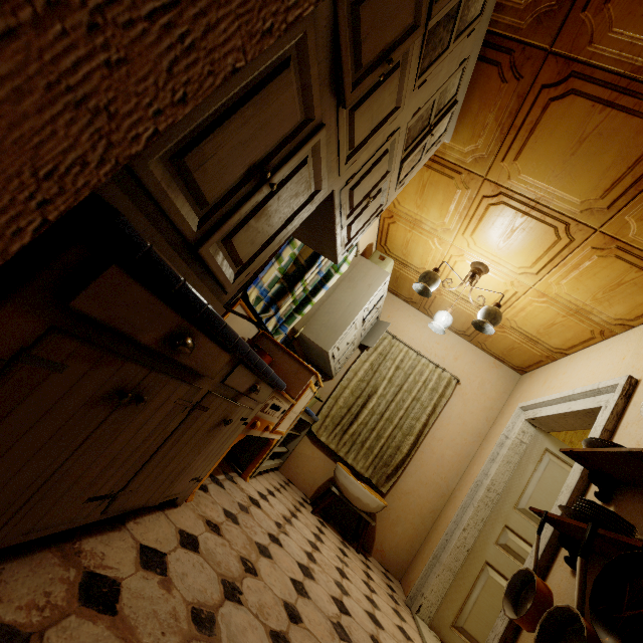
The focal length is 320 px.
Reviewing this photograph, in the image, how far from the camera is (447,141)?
7.45ft

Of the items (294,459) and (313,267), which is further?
(294,459)

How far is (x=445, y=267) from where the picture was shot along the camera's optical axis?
3572 millimetres

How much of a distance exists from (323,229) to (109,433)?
1297 mm

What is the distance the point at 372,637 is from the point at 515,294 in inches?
118

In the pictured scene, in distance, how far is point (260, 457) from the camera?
282 cm

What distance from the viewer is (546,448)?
3.21m

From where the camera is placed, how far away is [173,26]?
42 centimetres

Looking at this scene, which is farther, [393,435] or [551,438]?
[393,435]

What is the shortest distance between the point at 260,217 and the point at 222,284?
0.26m

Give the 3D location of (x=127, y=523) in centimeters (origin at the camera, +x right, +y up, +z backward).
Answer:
(-76, -79, -126)

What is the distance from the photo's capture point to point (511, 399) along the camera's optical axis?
4062 millimetres

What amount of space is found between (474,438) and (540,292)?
2062 mm

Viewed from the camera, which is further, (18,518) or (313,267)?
(313,267)

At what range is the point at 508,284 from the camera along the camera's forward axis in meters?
3.15

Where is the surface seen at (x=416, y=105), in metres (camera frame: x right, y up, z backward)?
(0.46, 1.05, -1.56)

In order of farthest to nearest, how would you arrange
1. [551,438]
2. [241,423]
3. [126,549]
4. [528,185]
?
[551,438] → [528,185] → [241,423] → [126,549]

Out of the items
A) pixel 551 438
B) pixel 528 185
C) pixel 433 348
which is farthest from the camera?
pixel 433 348

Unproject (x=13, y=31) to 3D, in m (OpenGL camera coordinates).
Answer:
(-0.30, 0.29, -0.32)

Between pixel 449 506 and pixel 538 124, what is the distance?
3.74 metres

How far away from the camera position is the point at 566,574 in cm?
171

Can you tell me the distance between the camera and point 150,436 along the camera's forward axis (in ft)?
3.30

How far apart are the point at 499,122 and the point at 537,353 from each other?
8.83 ft
